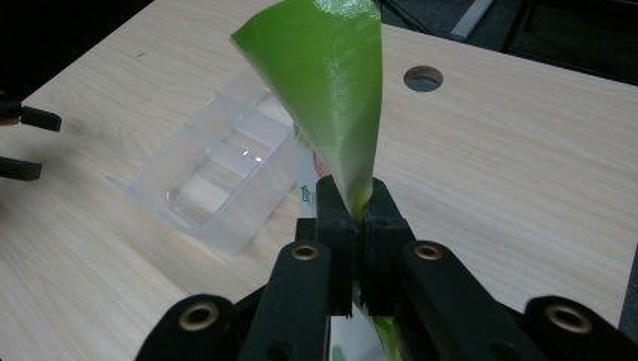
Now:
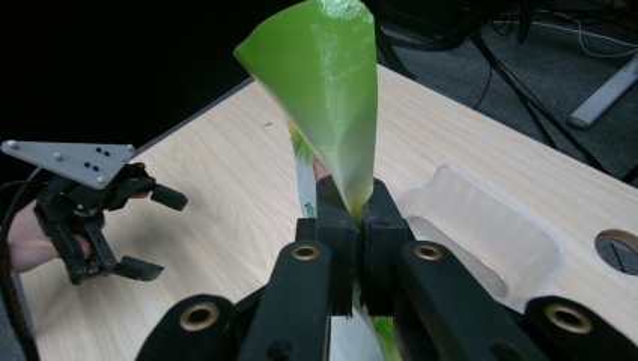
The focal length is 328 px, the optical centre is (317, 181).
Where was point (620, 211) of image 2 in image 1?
[423, 52]
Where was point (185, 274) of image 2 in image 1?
[77, 184]
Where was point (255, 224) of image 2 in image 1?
[136, 132]
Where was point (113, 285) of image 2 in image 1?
[7, 210]
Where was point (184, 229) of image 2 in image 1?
[71, 152]
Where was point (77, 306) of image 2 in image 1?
out of view
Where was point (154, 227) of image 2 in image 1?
[42, 158]
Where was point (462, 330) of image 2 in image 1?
on the gripper
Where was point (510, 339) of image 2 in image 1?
on the gripper
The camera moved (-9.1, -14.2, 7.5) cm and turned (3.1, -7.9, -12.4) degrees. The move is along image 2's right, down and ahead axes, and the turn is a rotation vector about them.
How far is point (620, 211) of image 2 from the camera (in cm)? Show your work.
In image 1: (423, 52)
Lens distortion: small
With the camera's turn undone = (423, 52) rotated by (-3.1, 7.9, 12.4) degrees = (498, 96)
Parallax in x = 498 - 620 = -122 px
Pixels from centre = 498 - 317 = 181 px
Depth = (focal length × move right - pixels from centre × move ahead) / parallax = (328 × (-9.1) - 181 × 7.5) / (-122) = (-2984.8 - 1357.5) / (-122) = -4342.3 / (-122) = 35.6 cm
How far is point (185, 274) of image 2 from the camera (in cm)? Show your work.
In image 1: (77, 184)
Lens distortion: small
With the camera's turn undone = (77, 184) rotated by (-3.1, 7.9, 12.4) degrees = (143, 158)
Parallax in y = 158 - 274 = -116 px
Pixels from centre = 158 - 181 = -23 px
Depth = (focal length × move down - pixels from centre × move ahead) / parallax = (328 × (-14.2) - (-23) × 7.5) / (-116) = (-4657.6 - (-172.5)) / (-116) = -4485.1 / (-116) = 38.7 cm
